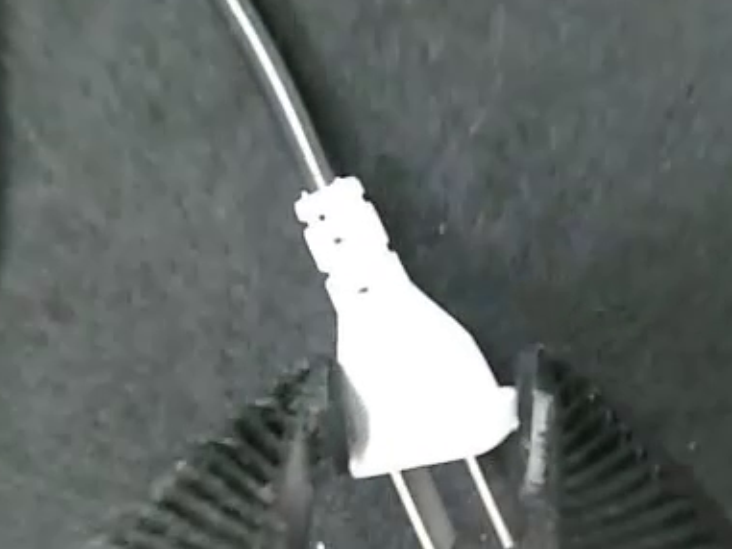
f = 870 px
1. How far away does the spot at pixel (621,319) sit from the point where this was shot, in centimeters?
I'd say 12.0 cm.
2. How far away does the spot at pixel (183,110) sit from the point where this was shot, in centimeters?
I'd say 11.7 cm.
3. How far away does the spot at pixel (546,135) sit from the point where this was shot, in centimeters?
I'd say 11.3 cm.
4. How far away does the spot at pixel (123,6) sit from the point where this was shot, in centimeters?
I'd say 11.4 cm.
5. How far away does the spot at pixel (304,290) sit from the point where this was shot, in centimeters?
I'd say 12.4 cm.
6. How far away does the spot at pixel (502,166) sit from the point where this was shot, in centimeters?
I'd say 11.5 cm.
